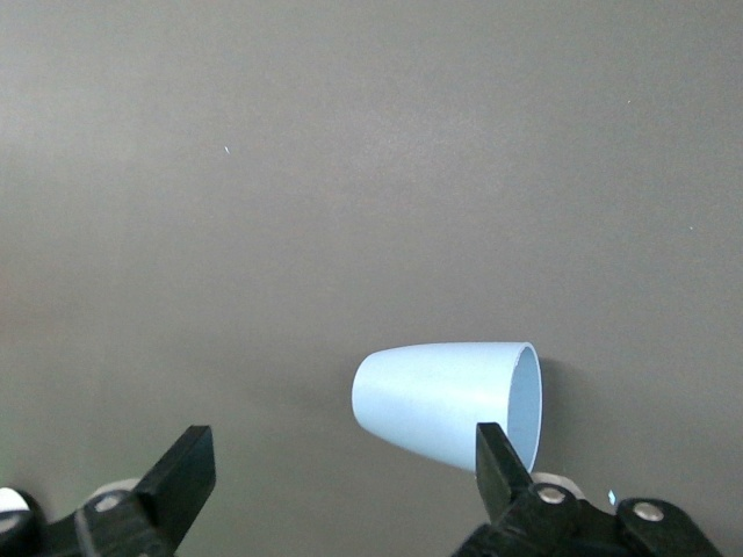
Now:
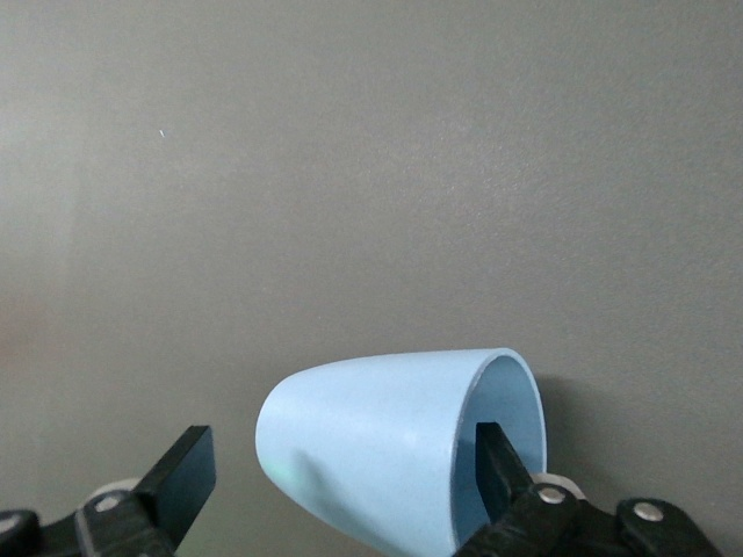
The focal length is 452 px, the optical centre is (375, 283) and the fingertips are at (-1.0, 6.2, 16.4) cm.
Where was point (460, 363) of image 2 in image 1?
[498, 354]
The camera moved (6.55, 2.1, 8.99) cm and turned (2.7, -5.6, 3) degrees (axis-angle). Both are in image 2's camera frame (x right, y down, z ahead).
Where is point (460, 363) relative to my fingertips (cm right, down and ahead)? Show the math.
Same point in image 1: (498, 354)
Lens distortion: small
With the camera's turn undone = (498, 354) rotated by (-2.7, 5.6, -3) degrees = (552, 371)
Parallax in x = 552 - 460 = 92 px
Pixels from centre = 552 - 375 = 177 px
Depth = (focal length · move right - pixels from centre · move ahead) / parallax = (452 · 6.55 - 177 · 8.99) / 92 = (2960.6 - 1591.23) / 92 = 1369.37 / 92 = 14.9 cm
Right of the camera = (x - centre x) · depth / focal length = (460 - 375) · 14.9 / 452 = 2.8 cm
Down from the camera = (y - centre y) · depth / focal length = (363 - 283) · 14.9 / 452 = 2.6 cm
From the fingertips = (right, down, depth) - fingertips = (2.8, 2.6, 14.9) - (-1.0, 6.2, 16.4) = (3.8, -3.6, -1.5) cm
Would the fingertips close on that exact spot? no
